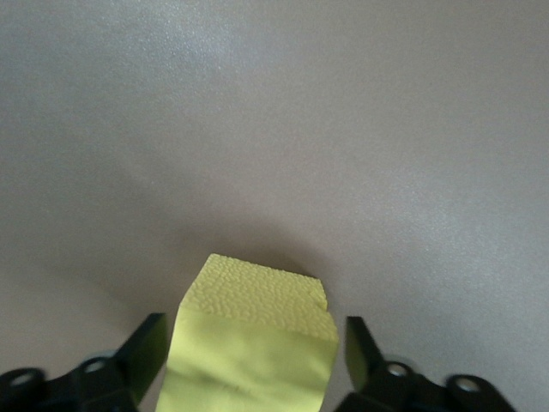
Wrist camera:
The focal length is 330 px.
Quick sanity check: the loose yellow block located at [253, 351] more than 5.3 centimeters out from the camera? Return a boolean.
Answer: True
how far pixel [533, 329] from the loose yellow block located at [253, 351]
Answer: About 16.1 centimeters.
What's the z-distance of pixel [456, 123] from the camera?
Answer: About 16.2 centimeters.
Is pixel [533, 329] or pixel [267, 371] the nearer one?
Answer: Pixel [267, 371].
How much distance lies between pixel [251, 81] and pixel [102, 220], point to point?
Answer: About 10.3 centimeters.
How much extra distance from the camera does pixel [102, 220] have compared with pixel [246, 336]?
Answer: About 5.4 centimeters.
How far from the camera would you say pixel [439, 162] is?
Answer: About 16.5 centimeters.
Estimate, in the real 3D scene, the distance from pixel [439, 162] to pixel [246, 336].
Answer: About 12.4 centimeters.
